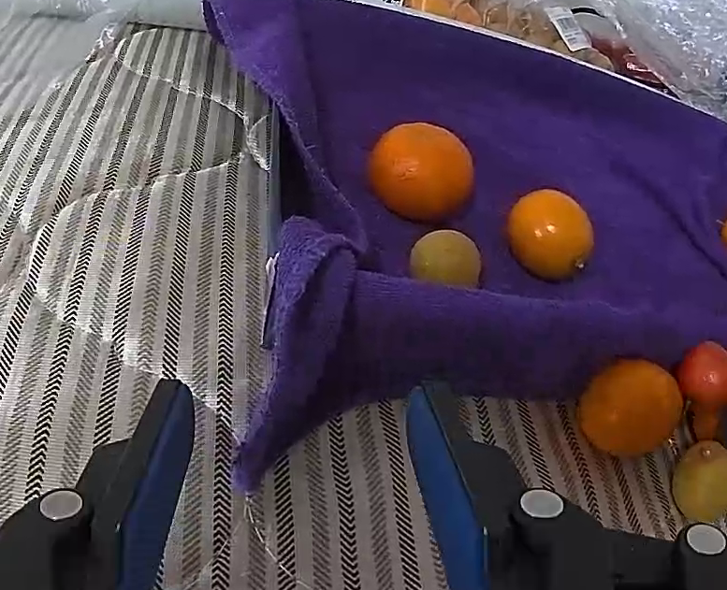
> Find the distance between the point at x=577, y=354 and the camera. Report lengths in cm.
about 16.6 cm
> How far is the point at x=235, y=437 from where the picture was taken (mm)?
about 147 mm
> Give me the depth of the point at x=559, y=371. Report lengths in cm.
about 17.1 cm
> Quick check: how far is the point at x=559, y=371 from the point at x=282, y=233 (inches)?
about 3.7 in
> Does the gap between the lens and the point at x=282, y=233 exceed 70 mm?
yes
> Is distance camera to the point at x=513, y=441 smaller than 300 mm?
yes
